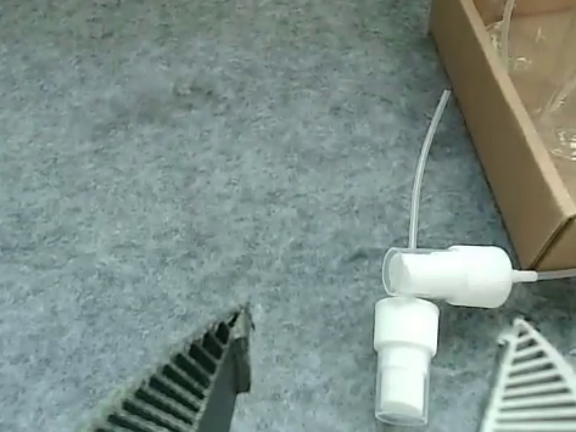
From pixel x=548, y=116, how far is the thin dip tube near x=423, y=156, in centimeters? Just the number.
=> 6.2
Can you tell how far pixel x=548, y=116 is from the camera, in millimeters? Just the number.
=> 262
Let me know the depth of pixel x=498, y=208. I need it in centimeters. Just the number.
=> 23.6
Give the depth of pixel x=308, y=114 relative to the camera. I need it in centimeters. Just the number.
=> 27.0
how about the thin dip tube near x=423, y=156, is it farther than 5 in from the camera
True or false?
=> True.
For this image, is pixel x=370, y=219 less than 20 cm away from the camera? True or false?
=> False.
